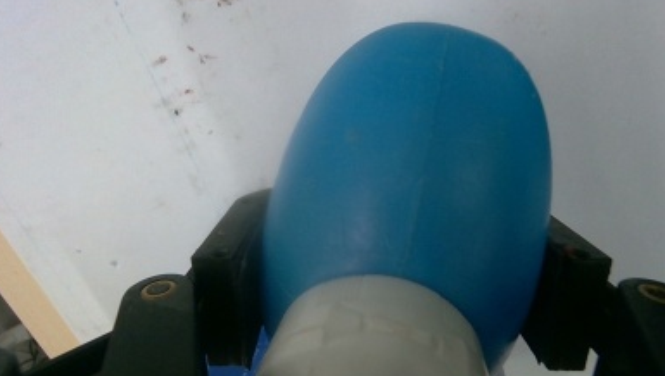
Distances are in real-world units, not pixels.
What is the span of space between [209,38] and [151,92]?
0.176ft

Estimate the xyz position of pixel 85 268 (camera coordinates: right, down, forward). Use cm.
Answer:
(-20.2, 6.6, 30.9)

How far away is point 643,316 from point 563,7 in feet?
0.55

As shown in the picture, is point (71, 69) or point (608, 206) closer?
point (608, 206)

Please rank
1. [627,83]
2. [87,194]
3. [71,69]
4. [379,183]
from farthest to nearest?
[87,194] → [71,69] → [627,83] → [379,183]

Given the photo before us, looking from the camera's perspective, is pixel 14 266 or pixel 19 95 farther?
pixel 14 266

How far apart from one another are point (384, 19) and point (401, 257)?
0.16m

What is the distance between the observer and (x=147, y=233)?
281 millimetres

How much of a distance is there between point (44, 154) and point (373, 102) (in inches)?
11.43

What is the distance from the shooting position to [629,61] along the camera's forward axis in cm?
17.7

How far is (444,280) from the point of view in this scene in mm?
66

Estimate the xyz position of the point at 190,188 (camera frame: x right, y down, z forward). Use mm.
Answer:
(-96, 1, 257)

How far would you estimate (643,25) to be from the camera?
171mm

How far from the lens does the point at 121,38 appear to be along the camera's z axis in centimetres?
22.6

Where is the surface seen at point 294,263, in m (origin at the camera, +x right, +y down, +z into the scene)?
(-0.007, 0.015, 0.073)

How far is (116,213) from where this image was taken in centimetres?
27.9

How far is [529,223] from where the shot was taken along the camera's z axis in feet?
0.25

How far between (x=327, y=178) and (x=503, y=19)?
160mm

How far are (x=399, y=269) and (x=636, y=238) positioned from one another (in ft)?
0.71

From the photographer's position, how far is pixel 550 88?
0.19m

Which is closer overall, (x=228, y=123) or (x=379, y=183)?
(x=379, y=183)

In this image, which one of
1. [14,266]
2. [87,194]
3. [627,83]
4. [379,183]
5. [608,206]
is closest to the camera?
[379,183]

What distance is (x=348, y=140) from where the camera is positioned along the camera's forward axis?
73mm
